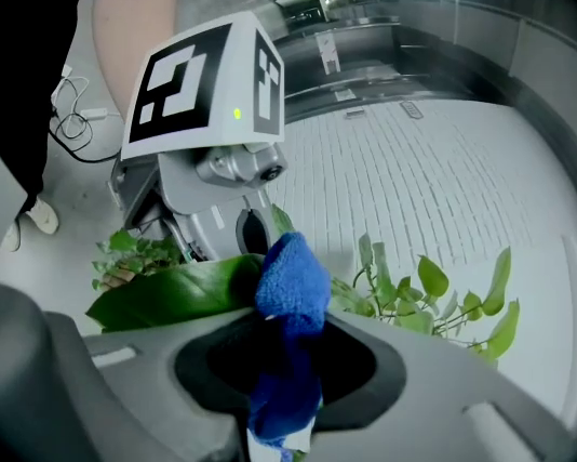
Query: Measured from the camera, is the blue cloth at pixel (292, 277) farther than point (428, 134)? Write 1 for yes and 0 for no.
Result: 0
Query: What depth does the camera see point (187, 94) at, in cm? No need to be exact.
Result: 6
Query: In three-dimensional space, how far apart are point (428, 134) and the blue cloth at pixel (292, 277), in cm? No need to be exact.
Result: 136
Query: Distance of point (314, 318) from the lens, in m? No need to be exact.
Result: 0.06
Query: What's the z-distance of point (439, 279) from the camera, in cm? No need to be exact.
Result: 31
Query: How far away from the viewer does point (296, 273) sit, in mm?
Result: 64
